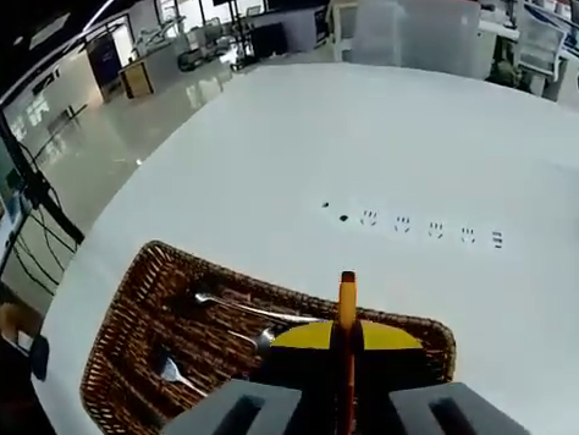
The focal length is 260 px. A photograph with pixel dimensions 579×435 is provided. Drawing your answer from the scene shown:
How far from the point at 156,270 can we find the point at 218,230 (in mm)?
106

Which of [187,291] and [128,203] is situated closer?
[187,291]

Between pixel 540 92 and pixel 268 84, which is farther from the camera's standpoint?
pixel 540 92

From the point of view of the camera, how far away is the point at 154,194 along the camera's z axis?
444 millimetres

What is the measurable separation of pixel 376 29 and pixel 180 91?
375.1 centimetres

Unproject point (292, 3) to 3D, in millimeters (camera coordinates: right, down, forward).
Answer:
(-171, -3539, 3208)

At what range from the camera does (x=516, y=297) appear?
19.6cm

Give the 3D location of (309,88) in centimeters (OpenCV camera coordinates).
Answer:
(4.0, -32.5, 59.4)

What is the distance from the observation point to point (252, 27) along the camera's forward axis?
3.347 meters

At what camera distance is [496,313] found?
19.5 cm

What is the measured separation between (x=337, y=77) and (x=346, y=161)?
1.242 feet

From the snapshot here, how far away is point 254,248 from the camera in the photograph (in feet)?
1.040

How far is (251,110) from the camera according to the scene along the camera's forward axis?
0.568 metres

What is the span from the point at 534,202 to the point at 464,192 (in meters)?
0.128

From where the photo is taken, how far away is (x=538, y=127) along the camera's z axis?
0.351 meters

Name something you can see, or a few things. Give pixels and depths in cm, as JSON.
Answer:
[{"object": "thin orange-tipped stick", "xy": [345, 325], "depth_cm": 11.2}]

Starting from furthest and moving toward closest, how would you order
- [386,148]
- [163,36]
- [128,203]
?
[163,36] > [128,203] > [386,148]

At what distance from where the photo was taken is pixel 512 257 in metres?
0.223
